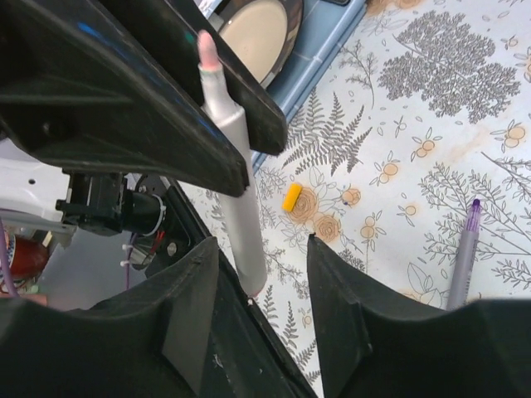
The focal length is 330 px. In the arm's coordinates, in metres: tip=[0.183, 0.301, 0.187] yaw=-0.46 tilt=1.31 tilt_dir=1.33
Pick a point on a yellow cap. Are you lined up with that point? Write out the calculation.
Yellow cap: pixel (292, 195)
Going straight down, the gripper lands at: (393, 280)
Offset right in the image ≈ -0.091 m
Offset up in the image ≈ 0.096 m
Image right, in the arm's axes = (cos(yaw), sin(yaw)) = (cos(-0.46), sin(-0.46)) = (0.896, -0.444)
Image up, in the arm's axes = (-sin(yaw), cos(yaw)) = (0.444, 0.896)
Move = offset right × image right + offset up × image up = -0.091 × (0.896, -0.444) + 0.096 × (0.444, 0.896) = (-0.039, 0.126) m
Goal = tip + move = (0.183, 0.301) + (-0.039, 0.126) = (0.144, 0.427) m
Length of the move = √((-0.039)² + 0.126²) = 0.132 m
Lined up (within 0.02 m)? 0.132 ≥ 0.02, so no
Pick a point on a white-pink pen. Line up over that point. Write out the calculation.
White-pink pen: pixel (241, 211)
Going straight down, the gripper lands at: (393, 280)
Offset right in the image ≈ 0.021 m, ignoring height (the point only appears left of the landing spot because of the viewpoint)
Offset up in the image ≈ 0.002 m
Image right, in the arm's axes = (cos(yaw), sin(yaw)) = (cos(-0.46), sin(-0.46)) = (0.896, -0.444)
Image up, in the arm's axes = (-sin(yaw), cos(yaw)) = (0.444, 0.896)
Move = offset right × image right + offset up × image up = 0.021 × (0.896, -0.444) + 0.002 × (0.444, 0.896) = (0.020, -0.008) m
Goal = tip + move = (0.183, 0.301) + (0.020, -0.008) = (0.203, 0.293) m
Length of the move = √(0.020² + (-0.008)²) = 0.022 m
Already lined up (within 0.02 m)? 0.022 ≥ 0.02, so no
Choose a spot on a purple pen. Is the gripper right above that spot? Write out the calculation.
Purple pen: pixel (465, 257)
Going straight down, the gripper lands at: (393, 280)
Offset right in the image ≈ 0.057 m
Offset up in the image ≈ 0.011 m
Image right, in the arm's axes = (cos(yaw), sin(yaw)) = (cos(-0.46), sin(-0.46)) = (0.896, -0.444)
Image up, in the arm's axes = (-sin(yaw), cos(yaw)) = (0.444, 0.896)
Move = offset right × image right + offset up × image up = 0.057 × (0.896, -0.444) + 0.011 × (0.444, 0.896) = (0.056, -0.015) m
Goal = tip + move = (0.183, 0.301) + (0.056, -0.015) = (0.239, 0.286) m
Length of the move = √(0.056² + (-0.015)²) = 0.058 m
Lined up (within 0.02 m)? 0.058 ≥ 0.02, so no
